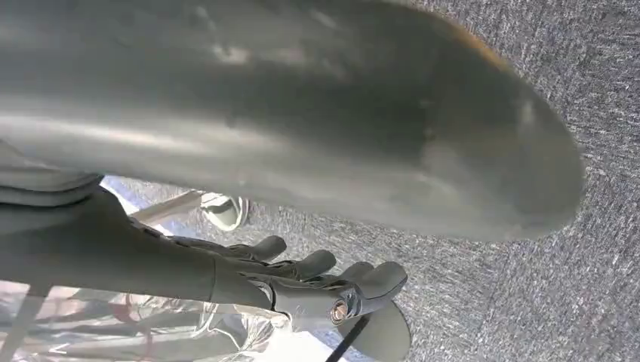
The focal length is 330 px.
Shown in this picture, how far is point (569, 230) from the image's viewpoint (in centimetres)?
47.0

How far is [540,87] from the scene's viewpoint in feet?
1.414
